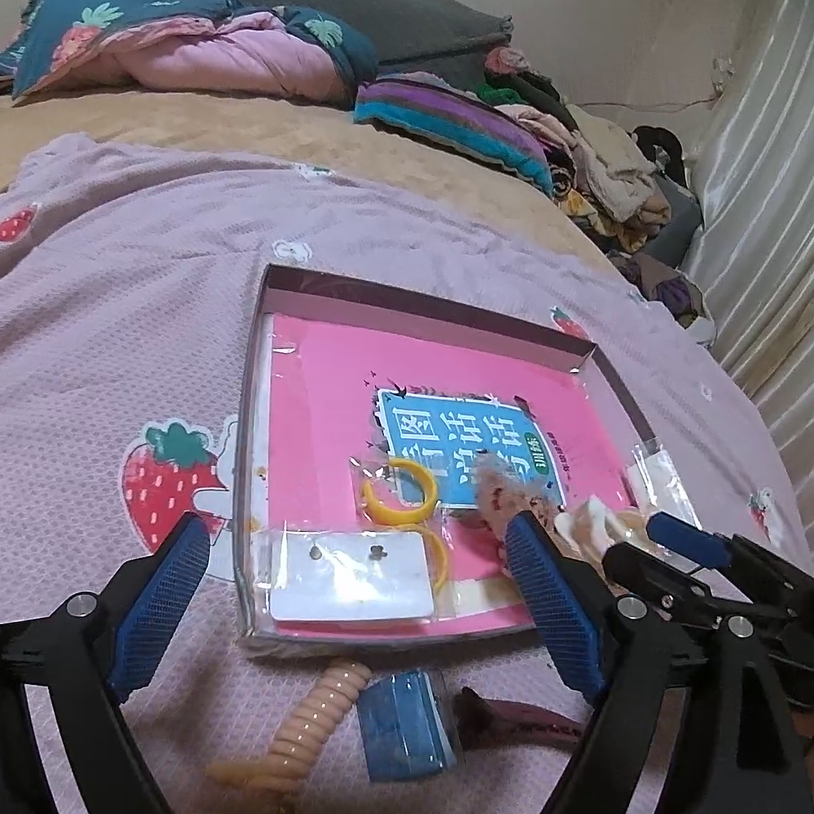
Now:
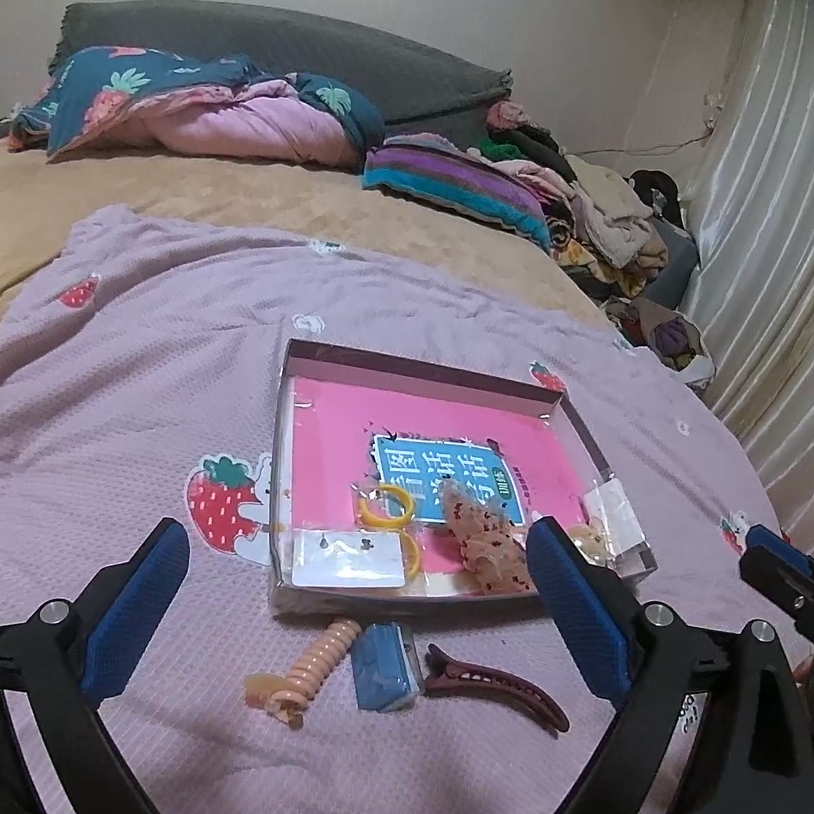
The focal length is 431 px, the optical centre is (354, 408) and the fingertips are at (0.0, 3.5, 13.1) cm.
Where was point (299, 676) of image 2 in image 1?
[287, 753]
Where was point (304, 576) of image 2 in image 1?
[289, 604]
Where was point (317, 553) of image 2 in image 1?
[306, 567]
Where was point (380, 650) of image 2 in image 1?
[402, 711]
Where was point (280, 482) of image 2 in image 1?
[252, 456]
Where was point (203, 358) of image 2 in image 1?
[155, 292]
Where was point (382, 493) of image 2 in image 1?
[392, 471]
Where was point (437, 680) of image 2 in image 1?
[476, 737]
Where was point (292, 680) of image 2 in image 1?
[277, 759]
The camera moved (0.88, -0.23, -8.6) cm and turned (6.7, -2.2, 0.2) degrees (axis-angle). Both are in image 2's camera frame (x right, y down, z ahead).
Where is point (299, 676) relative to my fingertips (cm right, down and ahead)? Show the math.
Match in image 1: (287, 753)
Lens distortion: too large to triangulate
Estimated depth ≈ 18.6 cm
Right of the camera ≈ -2.7 cm
Down from the camera ≈ 13.6 cm
Offset = (right, down, depth) - fingertips = (-2.7, 13.6, 18.6) - (0.0, 3.5, 13.1) = (-2.7, 10.1, 5.5) cm
Is that point where the fingertips would close? no
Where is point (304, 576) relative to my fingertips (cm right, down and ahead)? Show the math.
Match in image 1: (289, 604)
Lens distortion: large, but it mostly cancels out here
Corrected for the turn = (289, 604) rotated by (-6.7, 2.2, -0.2) degrees = (303, 668)
Shift in y = 668 - 576 = 92 px
Pixels from centre = 668 - 408 = 260 px
Depth = (focal length * move down - pixels from centre * move ahead) / shift = (431 * (-0.23) - 260 * (-8.6)) / 92 = (-99.13 - (-2236)) / 92 = 2136.87 / 92 = 23.2 cm
Right of the camera ≈ -2.8 cm
Down from the camera ≈ 9.6 cm
Offset = (right, down, depth) - fingertips = (-2.8, 9.6, 23.2) - (0.0, 3.5, 13.1) = (-2.8, 6.1, 10.1) cm
Is that point where the fingertips would close? no
